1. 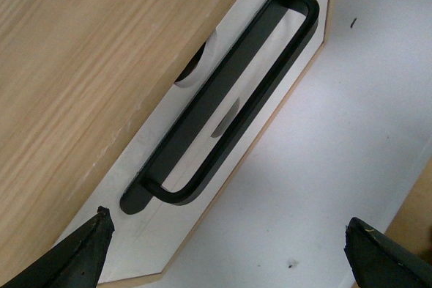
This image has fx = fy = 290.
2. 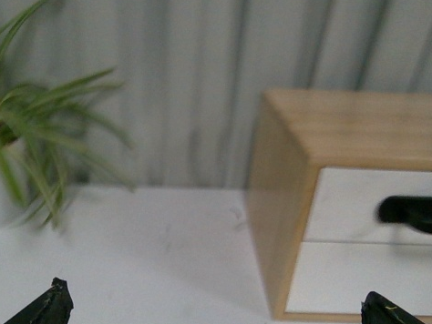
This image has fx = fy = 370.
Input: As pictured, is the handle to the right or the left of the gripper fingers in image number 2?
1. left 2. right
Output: 2
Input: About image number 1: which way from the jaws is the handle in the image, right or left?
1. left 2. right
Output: 1
